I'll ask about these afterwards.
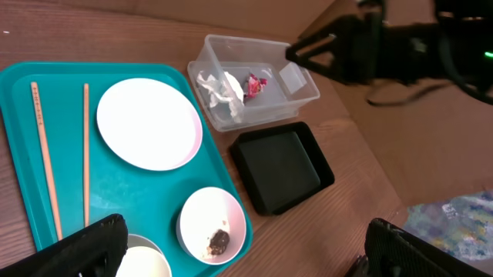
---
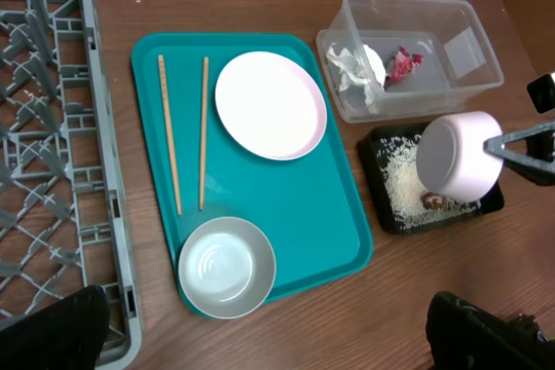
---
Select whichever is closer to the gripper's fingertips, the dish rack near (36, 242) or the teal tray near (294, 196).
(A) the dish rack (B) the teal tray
A

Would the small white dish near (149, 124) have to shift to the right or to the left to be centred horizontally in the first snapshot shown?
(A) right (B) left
A

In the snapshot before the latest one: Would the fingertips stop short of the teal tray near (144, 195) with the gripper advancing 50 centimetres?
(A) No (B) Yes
A

